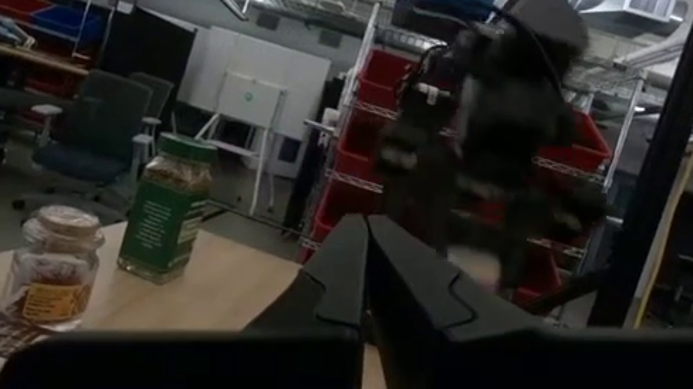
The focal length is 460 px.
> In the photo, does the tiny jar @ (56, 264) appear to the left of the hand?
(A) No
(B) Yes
(B) Yes
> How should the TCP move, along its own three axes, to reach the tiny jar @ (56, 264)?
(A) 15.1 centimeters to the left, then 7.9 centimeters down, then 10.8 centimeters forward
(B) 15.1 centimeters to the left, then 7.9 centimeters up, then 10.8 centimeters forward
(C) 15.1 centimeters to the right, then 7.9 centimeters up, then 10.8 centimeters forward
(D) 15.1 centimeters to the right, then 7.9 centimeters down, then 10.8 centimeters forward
(A) 15.1 centimeters to the left, then 7.9 centimeters down, then 10.8 centimeters forward
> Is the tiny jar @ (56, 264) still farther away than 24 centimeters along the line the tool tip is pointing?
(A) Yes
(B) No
(B) No
